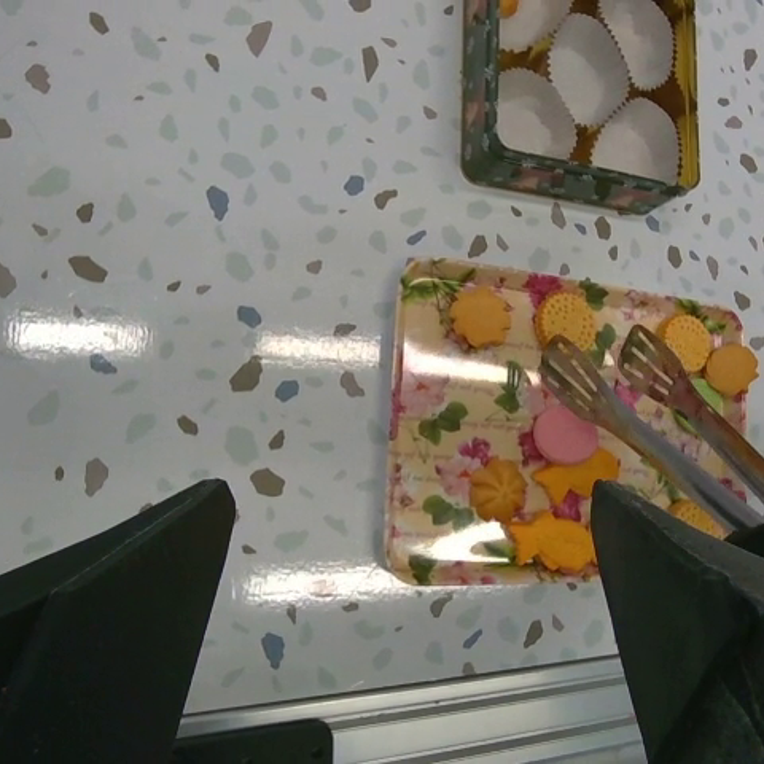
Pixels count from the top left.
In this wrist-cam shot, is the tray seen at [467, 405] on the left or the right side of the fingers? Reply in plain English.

Hmm, right.

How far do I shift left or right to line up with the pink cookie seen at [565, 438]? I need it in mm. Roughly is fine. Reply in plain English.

For the pink cookie seen at [565, 438]: 94 millimeters to the right.

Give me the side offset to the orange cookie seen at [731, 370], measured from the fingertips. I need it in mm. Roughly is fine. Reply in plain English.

Should be 237 millimeters to the right.

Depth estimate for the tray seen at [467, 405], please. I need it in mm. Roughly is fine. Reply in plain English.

It's roughly 423 millimeters from the lens.

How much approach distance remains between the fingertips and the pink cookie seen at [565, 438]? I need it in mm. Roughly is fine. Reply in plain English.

That'd be 177 millimeters.

